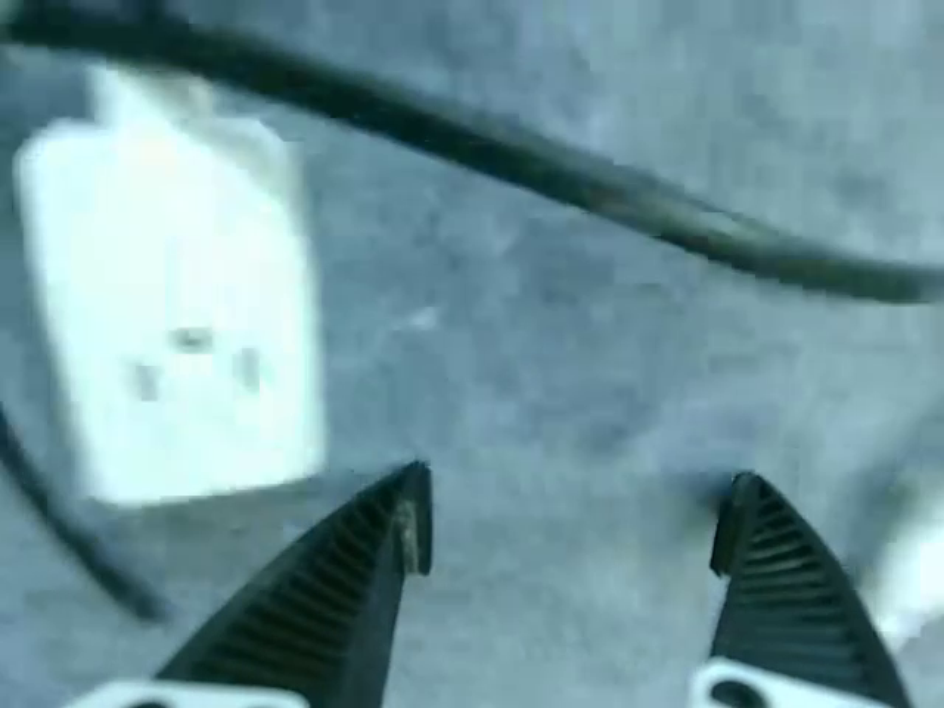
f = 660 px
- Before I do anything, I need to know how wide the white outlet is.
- 44 mm.
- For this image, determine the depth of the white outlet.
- 107 mm.
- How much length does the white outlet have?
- 68 mm.
